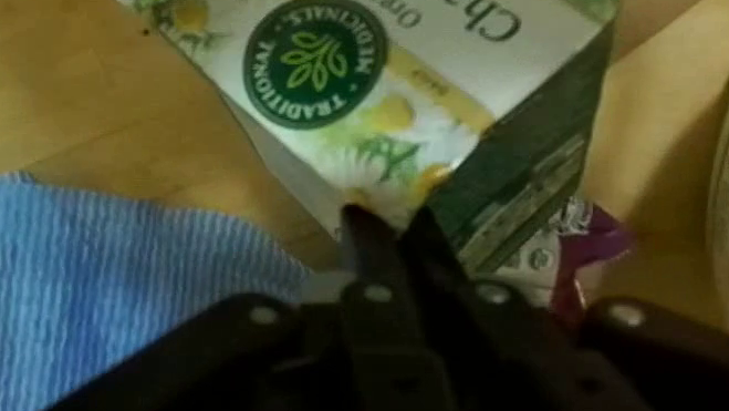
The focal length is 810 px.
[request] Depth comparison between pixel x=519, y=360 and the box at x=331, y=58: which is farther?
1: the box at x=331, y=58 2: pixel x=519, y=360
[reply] 1
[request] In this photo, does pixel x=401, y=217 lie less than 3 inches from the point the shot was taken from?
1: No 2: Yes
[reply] 1
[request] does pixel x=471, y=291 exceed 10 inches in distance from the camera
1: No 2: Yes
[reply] 1
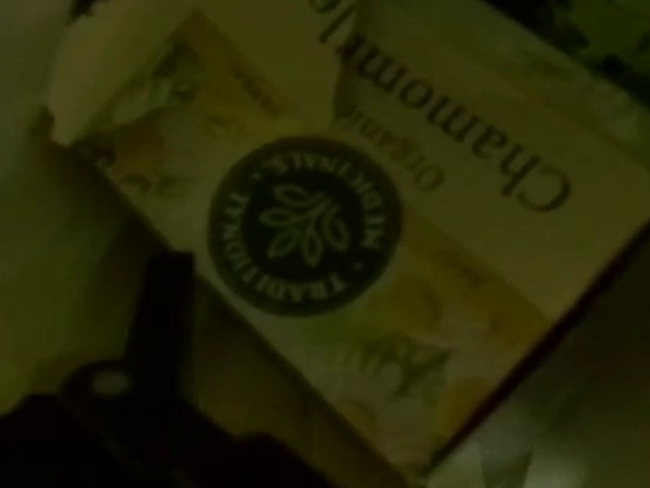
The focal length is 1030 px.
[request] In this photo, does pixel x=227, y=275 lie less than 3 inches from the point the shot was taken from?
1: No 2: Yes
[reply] 1
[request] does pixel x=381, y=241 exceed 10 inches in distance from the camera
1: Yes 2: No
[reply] 2
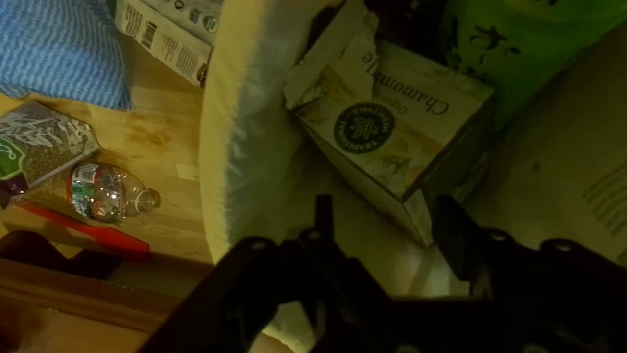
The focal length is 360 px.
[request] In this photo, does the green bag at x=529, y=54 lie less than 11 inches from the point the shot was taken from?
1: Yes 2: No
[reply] 1
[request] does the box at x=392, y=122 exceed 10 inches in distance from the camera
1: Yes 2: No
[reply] 2
